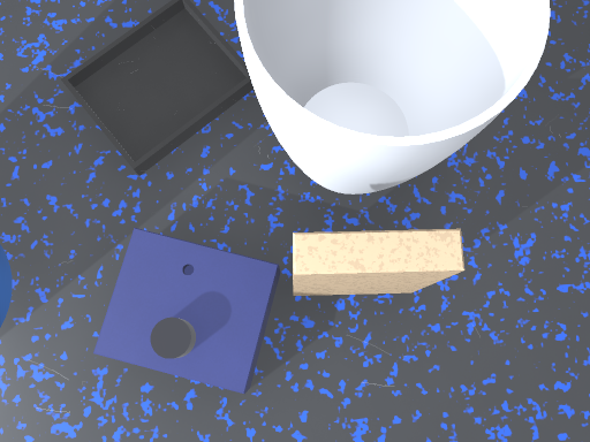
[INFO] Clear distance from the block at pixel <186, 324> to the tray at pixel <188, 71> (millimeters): 35 millimetres
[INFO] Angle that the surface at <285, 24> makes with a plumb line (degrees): 8°
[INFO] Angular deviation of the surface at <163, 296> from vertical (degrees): 90°
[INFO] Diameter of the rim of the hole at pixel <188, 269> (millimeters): 5 millimetres
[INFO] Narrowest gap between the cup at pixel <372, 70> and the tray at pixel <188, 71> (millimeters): 23 millimetres
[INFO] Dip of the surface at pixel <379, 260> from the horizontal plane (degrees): 0°
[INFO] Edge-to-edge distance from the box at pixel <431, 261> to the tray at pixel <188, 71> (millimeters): 87 millimetres
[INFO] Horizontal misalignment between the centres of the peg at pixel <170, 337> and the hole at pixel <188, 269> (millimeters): 30 millimetres
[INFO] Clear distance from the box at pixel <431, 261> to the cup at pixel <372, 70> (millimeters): 20 millimetres
